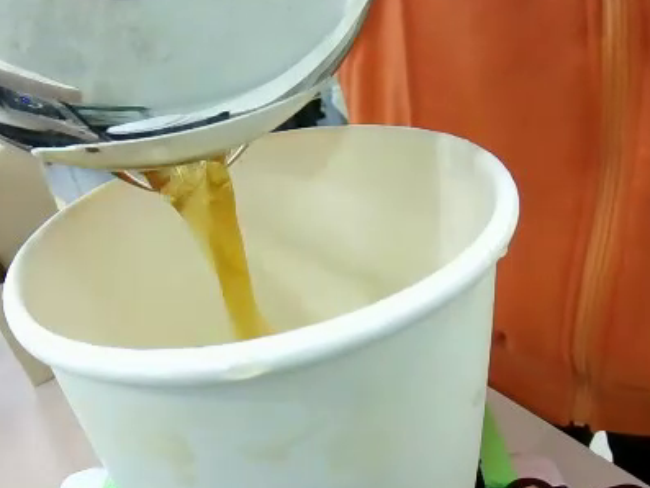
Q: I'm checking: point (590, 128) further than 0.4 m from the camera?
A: No.
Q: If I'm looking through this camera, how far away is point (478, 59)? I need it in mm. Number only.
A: 279
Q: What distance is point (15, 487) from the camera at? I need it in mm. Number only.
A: 326
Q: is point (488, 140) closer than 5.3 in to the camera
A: No.
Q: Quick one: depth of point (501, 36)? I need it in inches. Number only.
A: 10.4
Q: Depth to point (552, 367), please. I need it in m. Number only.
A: 0.319
